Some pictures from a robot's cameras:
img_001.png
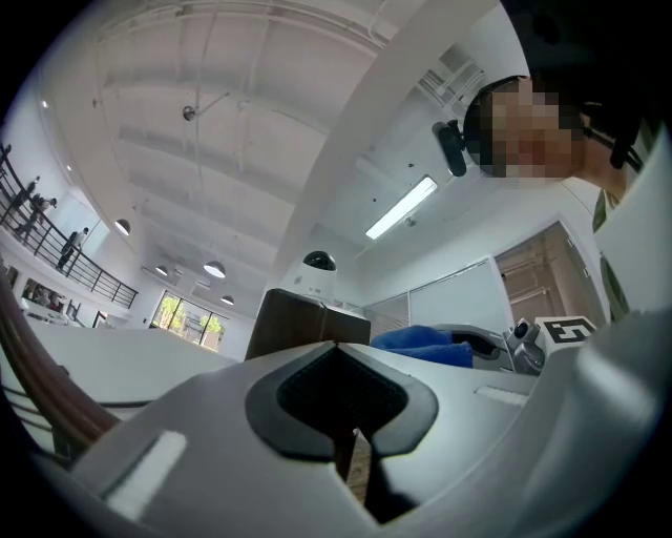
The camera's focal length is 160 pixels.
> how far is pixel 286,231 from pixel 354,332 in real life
1.36 m.
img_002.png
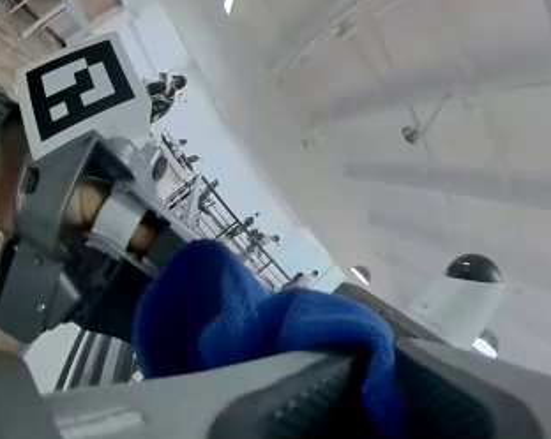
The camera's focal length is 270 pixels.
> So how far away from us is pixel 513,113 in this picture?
1.62 m.
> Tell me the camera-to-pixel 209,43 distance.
4.36 m.
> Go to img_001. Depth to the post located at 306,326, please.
0.18 m.
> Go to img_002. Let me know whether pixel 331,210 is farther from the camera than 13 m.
No.
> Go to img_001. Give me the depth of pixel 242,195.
2.59 m.
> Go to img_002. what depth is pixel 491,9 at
1.25 m.
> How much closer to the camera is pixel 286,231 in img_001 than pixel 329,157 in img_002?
3.58 m.
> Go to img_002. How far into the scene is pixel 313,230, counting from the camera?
5.53 m.
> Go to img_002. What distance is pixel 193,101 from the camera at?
5.23 m.
